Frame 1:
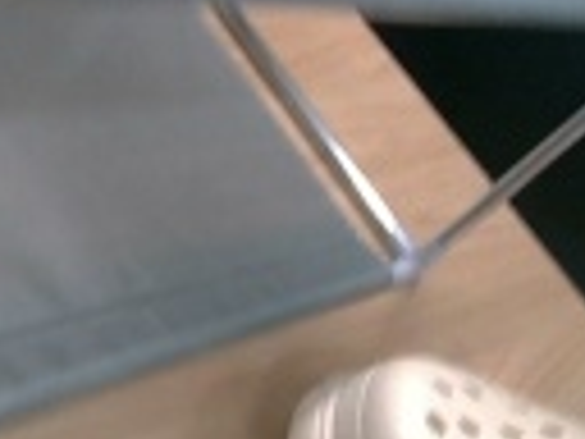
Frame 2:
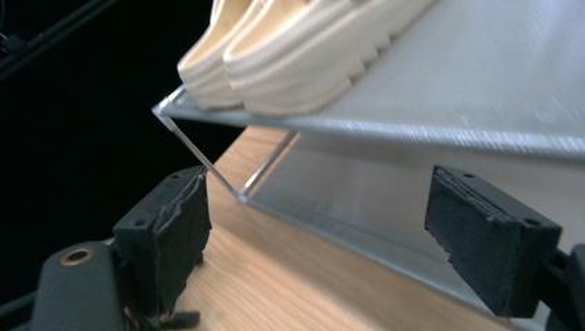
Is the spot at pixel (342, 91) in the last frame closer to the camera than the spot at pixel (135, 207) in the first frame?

yes

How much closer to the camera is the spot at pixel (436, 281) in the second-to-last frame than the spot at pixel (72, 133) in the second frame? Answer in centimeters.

15.2

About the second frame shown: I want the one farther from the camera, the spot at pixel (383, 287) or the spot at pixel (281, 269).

spot at pixel (281, 269)

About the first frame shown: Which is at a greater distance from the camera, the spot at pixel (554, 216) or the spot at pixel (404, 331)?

spot at pixel (554, 216)

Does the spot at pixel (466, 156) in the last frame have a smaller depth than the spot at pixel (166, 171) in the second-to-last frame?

yes

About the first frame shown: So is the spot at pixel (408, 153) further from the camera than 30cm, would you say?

yes

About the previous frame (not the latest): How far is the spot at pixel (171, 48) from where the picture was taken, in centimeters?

52.8

